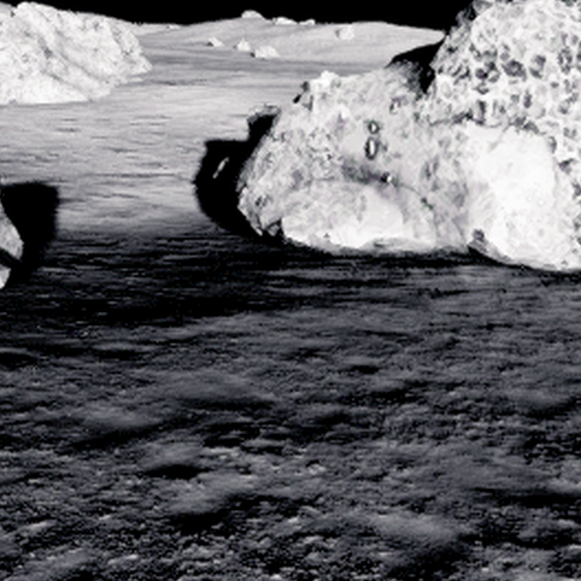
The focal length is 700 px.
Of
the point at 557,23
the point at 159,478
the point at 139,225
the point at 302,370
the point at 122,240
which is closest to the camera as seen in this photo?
the point at 159,478

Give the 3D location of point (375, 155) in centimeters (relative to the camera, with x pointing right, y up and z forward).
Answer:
(234, 372, 1874)

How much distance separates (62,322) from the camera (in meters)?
13.5

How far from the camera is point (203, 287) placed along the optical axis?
1675 centimetres

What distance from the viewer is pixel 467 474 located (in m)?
8.02

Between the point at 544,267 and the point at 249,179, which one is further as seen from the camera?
the point at 249,179

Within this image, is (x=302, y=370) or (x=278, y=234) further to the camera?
(x=278, y=234)

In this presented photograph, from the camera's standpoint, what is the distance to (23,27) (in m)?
57.4

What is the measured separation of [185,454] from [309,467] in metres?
1.42

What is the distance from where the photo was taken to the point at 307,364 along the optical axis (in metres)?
11.5

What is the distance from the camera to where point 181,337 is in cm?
1276

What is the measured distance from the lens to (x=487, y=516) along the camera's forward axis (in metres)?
7.19

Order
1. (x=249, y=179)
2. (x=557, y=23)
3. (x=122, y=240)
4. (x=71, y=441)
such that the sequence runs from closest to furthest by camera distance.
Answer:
(x=71, y=441) → (x=557, y=23) → (x=249, y=179) → (x=122, y=240)

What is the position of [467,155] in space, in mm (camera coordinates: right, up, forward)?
(4246, 3256, 16223)

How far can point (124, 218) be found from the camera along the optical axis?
29.3 m

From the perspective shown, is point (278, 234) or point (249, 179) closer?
point (278, 234)

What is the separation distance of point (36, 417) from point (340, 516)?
4.26m

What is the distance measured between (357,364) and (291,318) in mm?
2865

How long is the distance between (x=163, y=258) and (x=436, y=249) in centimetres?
785

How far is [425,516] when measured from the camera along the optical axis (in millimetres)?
7185

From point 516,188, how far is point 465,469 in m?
9.20

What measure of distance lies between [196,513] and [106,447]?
5.95 ft

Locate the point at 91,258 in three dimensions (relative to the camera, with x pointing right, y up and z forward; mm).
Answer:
(-5450, 978, 20289)
